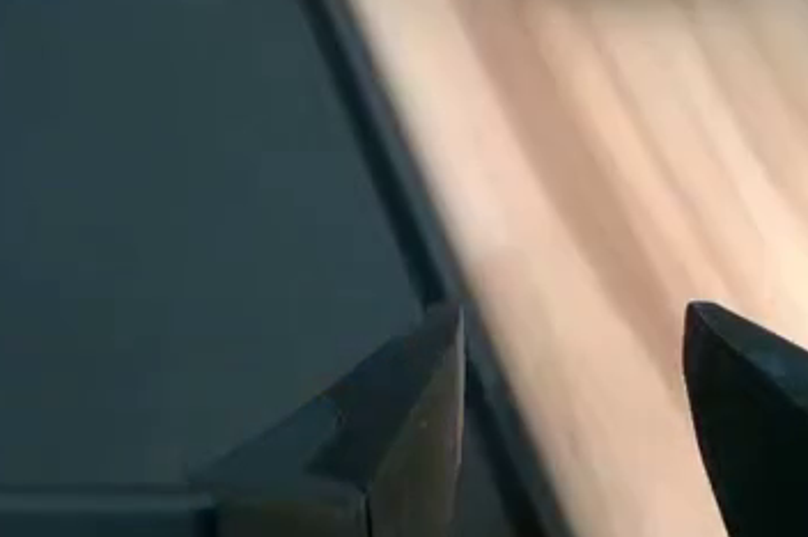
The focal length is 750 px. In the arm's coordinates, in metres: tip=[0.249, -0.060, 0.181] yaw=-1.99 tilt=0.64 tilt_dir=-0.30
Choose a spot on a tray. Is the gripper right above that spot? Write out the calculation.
Tray: pixel (83, 175)
Where the gripper would land: (586, 383)
Gap right in the picture ≈ -0.217 m
Gap up in the picture ≈ 0.088 m
Picture right, in the arm's axes = (cos(yaw), sin(yaw)) = (cos(-1.99), sin(-1.99)) = (-0.407, -0.913)
Picture up, in the arm's axes = (-sin(yaw), cos(yaw)) = (0.913, -0.407)
Move = gap right × picture right + gap up × picture up = -0.217 × (-0.407, -0.913) + 0.088 × (0.913, -0.407) = (0.169, 0.162) m
Target = tip + move = (0.249, -0.060) + (0.169, 0.162) = (0.418, 0.102) m
Distance to move = √(0.169² + 0.162²) = 0.234 m
Lined up (within 0.02 m)? 0.234 ≥ 0.02, so no
